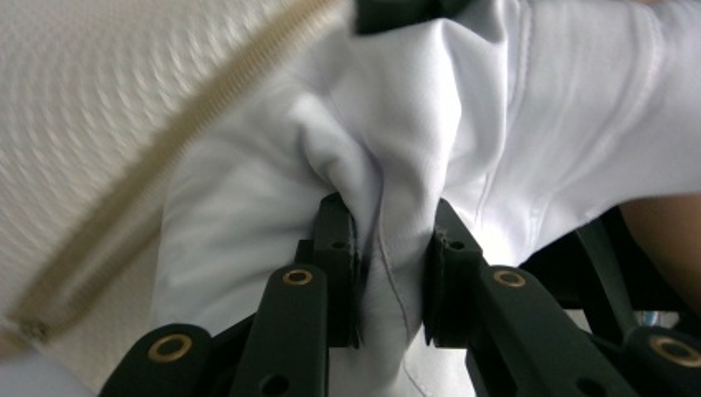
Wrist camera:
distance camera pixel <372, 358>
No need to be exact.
9 centimeters
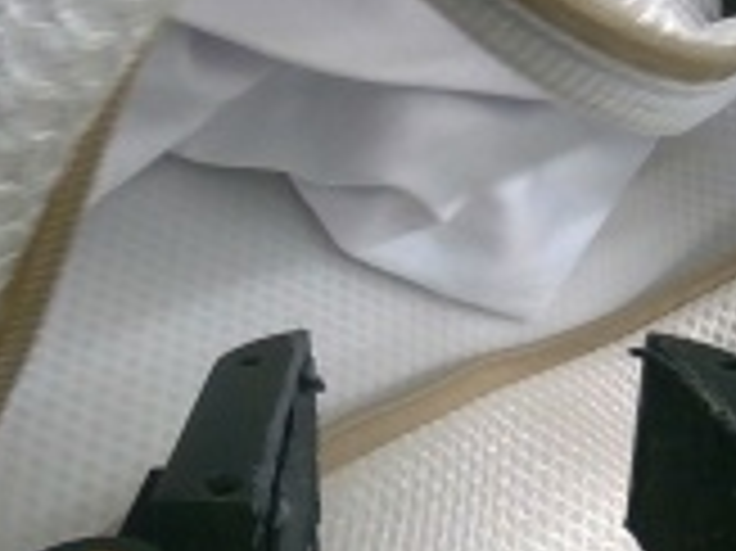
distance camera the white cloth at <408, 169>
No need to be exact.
18 centimeters
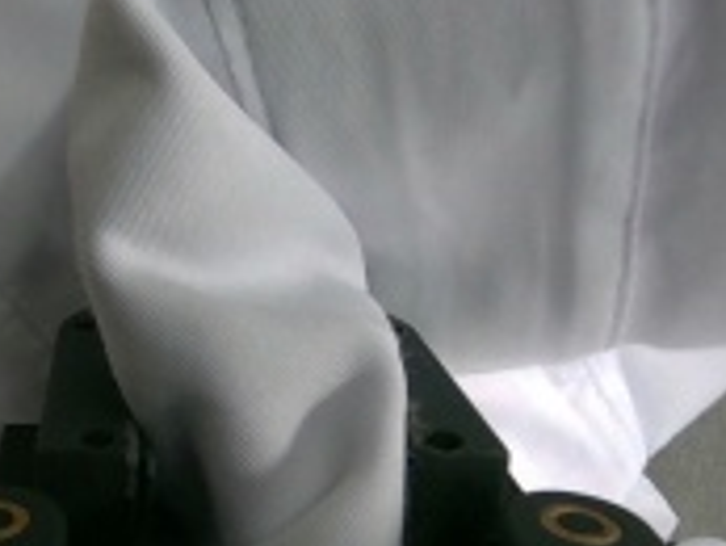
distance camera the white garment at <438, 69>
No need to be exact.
11 centimeters
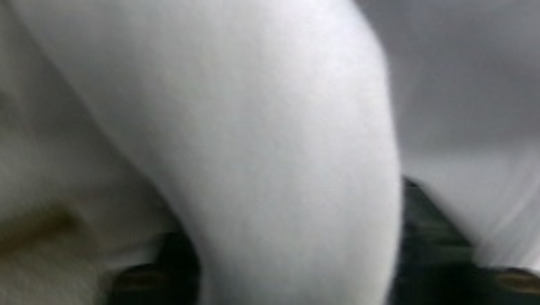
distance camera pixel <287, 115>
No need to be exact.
7 centimeters
